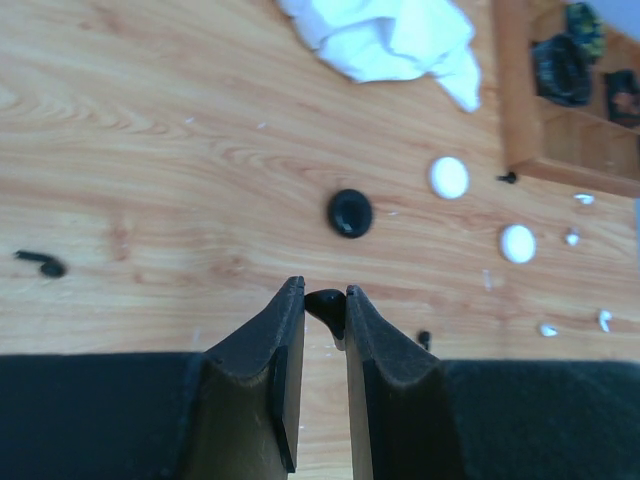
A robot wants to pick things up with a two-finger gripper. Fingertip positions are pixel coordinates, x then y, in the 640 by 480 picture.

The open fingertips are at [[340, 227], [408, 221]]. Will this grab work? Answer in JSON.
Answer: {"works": false, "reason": "finger_hits_object"}

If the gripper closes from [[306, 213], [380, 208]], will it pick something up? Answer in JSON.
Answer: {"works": true}

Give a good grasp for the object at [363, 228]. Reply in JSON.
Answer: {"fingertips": [[333, 183], [358, 248]]}

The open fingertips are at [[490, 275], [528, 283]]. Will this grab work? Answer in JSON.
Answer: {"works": false, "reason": "misses"}

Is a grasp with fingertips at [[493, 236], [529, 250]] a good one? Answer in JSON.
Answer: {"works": true}

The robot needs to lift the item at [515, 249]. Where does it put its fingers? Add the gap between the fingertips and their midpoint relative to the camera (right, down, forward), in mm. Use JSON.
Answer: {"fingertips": [[507, 219], [516, 270]], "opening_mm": 68, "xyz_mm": [239, 2, 500]}

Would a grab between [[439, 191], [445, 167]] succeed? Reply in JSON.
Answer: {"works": false, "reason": "too_narrow"}

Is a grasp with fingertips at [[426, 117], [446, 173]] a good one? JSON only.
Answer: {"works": false, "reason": "finger_hits_object"}

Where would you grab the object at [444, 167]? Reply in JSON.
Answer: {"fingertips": [[432, 151], [453, 207]]}

